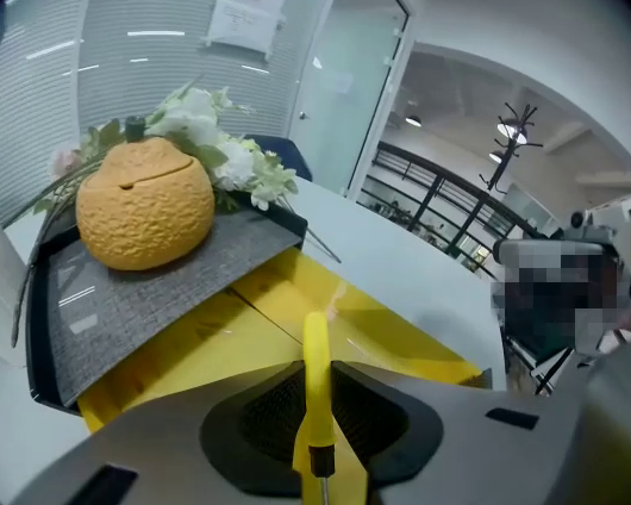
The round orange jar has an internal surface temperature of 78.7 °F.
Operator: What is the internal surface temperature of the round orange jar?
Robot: The internal surface temperature of the round orange jar is 78.7 °F.
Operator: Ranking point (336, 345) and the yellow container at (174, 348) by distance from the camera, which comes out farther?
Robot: Point (336, 345)
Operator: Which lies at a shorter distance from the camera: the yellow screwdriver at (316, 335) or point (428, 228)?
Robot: The yellow screwdriver at (316, 335)
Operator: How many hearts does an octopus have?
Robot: An octopus has three hearts.
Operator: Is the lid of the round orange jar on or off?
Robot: The lid is on the jar.
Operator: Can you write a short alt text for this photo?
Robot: A gripper holds a yellow-handled tool near a table with an orange-shaped jar, a grey tray and artificial-looking flowers.
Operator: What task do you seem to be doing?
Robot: Moving a yellow-handled tool
